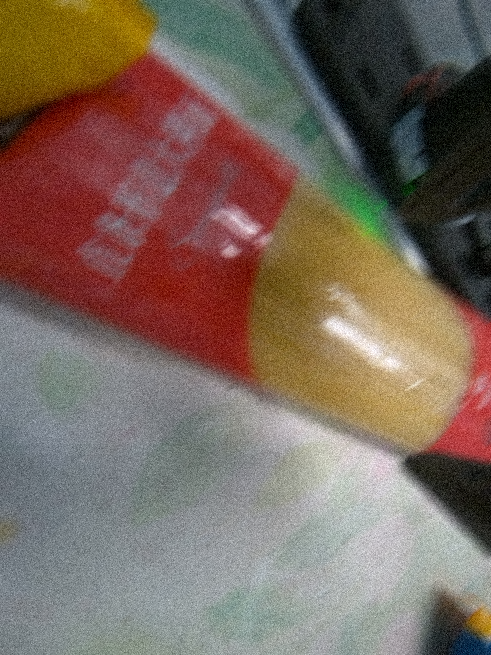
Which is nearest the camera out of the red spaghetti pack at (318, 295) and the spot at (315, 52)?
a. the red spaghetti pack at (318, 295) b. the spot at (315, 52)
a

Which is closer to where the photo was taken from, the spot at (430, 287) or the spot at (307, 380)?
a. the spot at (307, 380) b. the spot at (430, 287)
a

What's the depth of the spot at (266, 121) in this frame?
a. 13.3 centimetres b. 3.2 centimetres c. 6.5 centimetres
a

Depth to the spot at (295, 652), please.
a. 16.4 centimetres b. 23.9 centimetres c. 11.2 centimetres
c

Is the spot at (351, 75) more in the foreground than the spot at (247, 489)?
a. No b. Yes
a

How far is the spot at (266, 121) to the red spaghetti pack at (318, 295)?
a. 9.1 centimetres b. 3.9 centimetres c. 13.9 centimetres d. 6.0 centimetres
a

